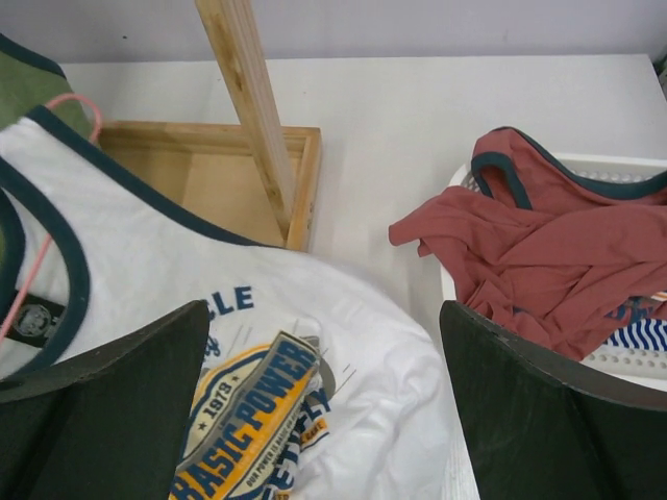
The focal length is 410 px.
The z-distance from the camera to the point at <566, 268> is 43.2 centimetres.
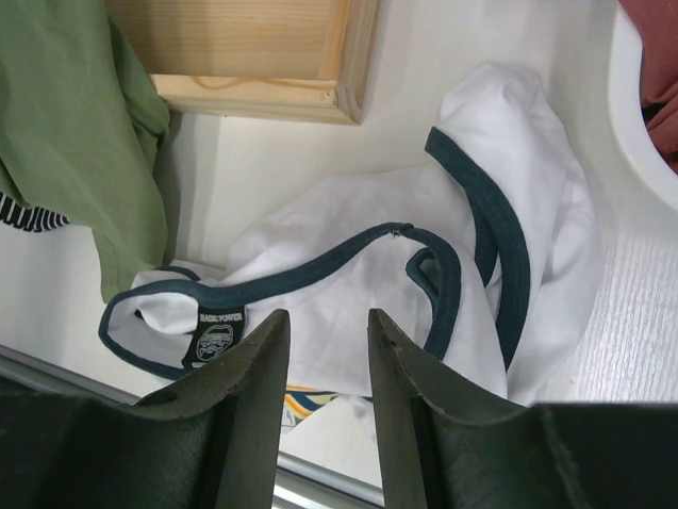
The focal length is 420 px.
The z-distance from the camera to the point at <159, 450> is 4.5 centimetres.
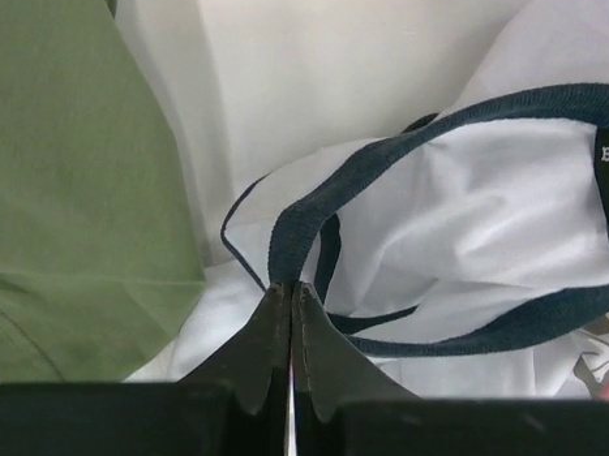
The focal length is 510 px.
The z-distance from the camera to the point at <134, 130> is 18.6 centimetres.
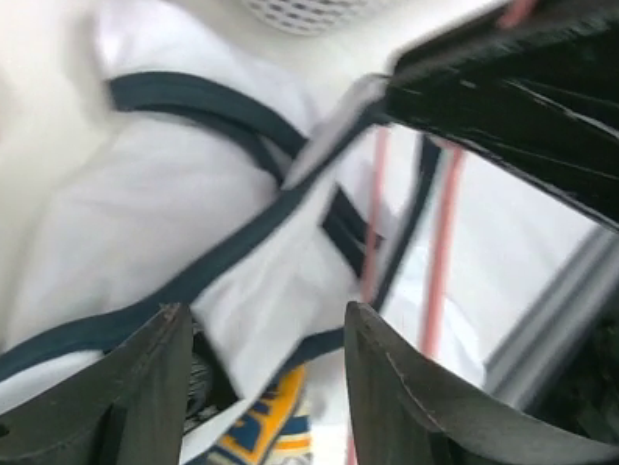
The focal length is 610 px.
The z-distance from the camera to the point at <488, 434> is 7.4 centimetres.
